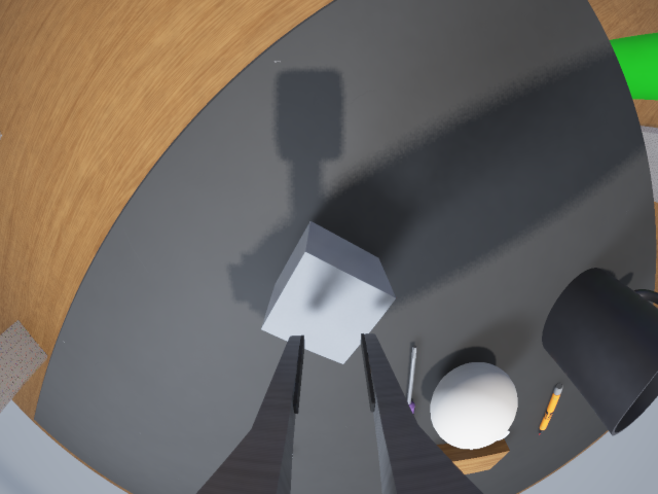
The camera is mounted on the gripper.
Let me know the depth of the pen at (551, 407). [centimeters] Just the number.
22.6
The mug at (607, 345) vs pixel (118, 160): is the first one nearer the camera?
yes
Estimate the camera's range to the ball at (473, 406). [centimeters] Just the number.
14.5
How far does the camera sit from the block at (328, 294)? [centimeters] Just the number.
11.9
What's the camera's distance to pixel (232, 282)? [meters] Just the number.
0.165
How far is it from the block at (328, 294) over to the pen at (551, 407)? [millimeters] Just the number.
328
